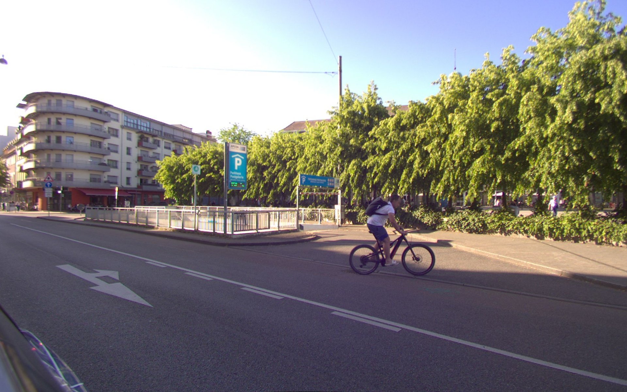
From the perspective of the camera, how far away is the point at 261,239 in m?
13.2

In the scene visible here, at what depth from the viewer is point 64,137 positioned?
51.8 m

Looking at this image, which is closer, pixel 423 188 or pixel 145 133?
pixel 423 188

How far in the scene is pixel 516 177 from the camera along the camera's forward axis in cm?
1271

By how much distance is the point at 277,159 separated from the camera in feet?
89.2

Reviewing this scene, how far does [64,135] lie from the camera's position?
51.8m

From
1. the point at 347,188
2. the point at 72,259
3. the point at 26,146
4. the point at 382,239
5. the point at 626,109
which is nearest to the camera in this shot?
the point at 382,239

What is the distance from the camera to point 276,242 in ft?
40.2

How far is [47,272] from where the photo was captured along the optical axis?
6.96m

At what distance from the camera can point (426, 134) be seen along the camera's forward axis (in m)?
15.5

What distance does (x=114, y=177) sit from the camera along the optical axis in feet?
194

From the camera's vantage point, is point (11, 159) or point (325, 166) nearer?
point (325, 166)

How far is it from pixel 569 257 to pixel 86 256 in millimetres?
13095

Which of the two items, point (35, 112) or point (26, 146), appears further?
point (26, 146)

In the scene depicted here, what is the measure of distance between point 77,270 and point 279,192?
20633 mm

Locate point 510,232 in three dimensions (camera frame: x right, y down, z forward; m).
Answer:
(8.22, 1.49, 13.23)

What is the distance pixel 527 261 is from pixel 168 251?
10.3 metres

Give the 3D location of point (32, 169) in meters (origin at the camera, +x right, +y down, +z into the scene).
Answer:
(-42.76, -3.82, 50.48)

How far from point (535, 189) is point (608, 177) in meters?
2.02

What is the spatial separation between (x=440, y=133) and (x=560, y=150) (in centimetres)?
522

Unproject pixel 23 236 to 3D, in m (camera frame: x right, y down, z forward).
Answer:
(-13.23, 1.86, 15.12)

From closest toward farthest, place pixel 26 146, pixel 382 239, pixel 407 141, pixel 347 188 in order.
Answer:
1. pixel 382 239
2. pixel 407 141
3. pixel 347 188
4. pixel 26 146

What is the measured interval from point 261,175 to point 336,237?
15.7 m
